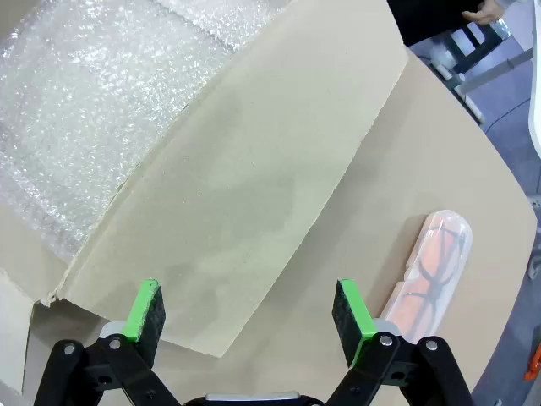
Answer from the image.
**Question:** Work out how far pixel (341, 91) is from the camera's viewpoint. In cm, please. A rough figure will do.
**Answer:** 21 centimeters

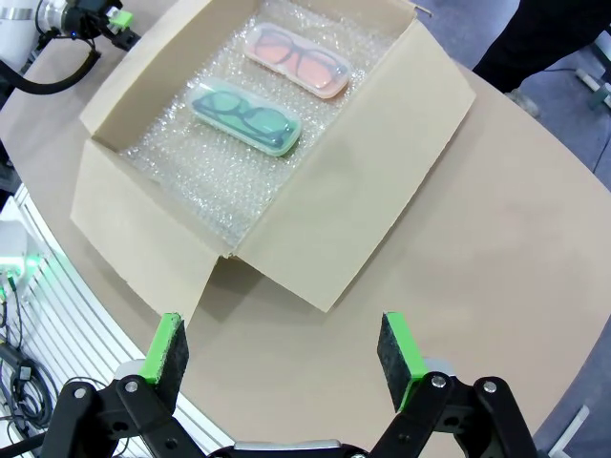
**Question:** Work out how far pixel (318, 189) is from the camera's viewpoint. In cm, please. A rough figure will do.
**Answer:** 33 centimeters

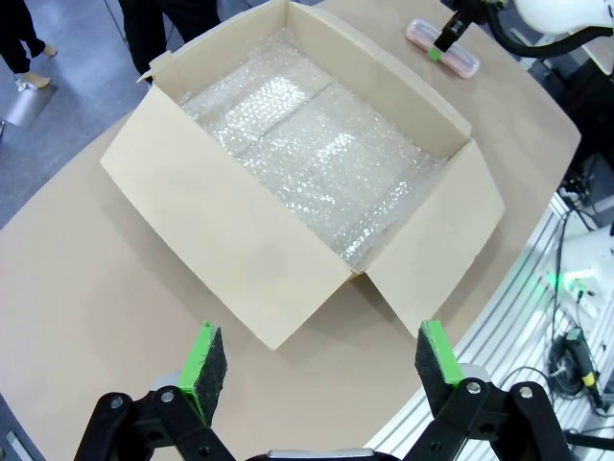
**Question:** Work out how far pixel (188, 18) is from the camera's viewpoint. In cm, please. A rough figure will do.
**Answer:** 92 centimeters

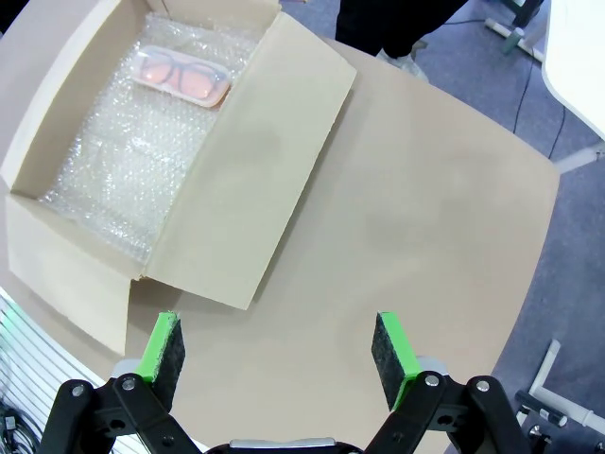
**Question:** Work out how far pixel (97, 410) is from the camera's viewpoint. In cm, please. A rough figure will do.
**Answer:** 8 centimeters

